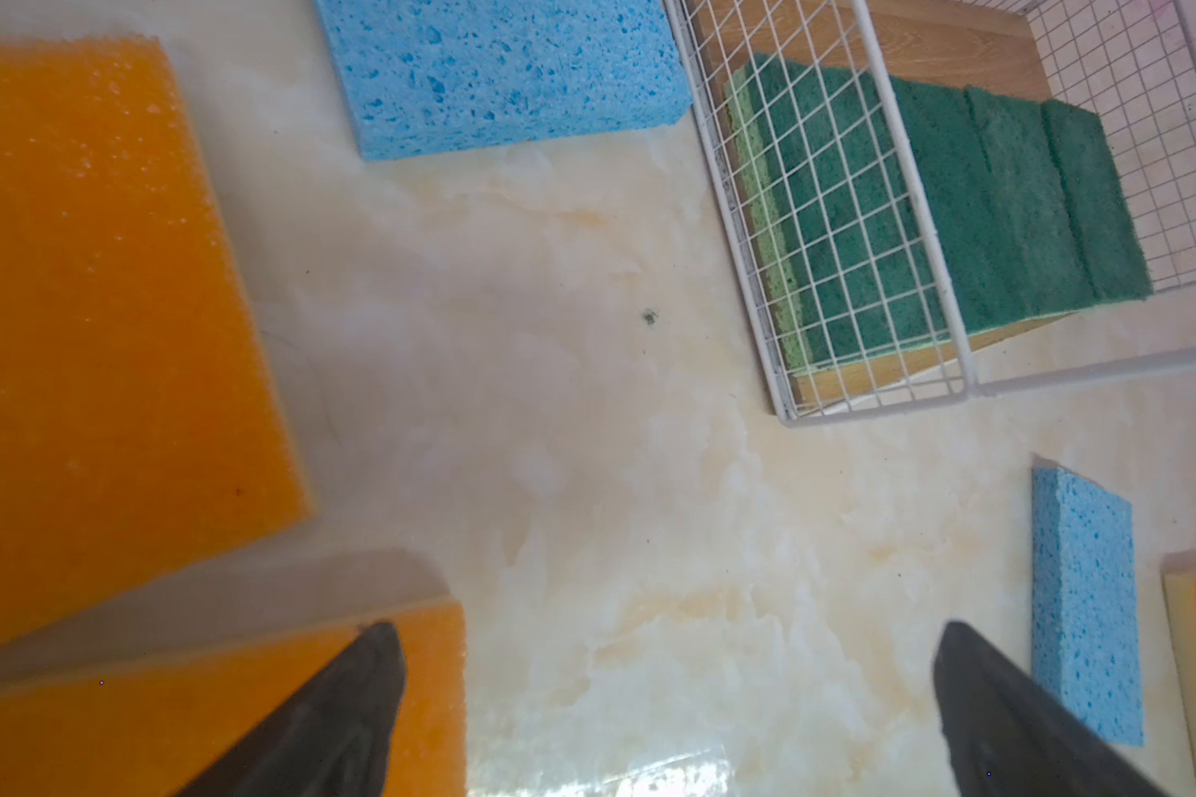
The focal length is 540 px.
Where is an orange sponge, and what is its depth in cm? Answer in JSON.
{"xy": [103, 455], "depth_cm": 11.3}
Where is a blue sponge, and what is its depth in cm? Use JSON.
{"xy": [486, 4], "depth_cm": 17.8}
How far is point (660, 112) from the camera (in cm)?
20.9
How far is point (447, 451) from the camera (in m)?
0.162
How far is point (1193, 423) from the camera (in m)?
0.412
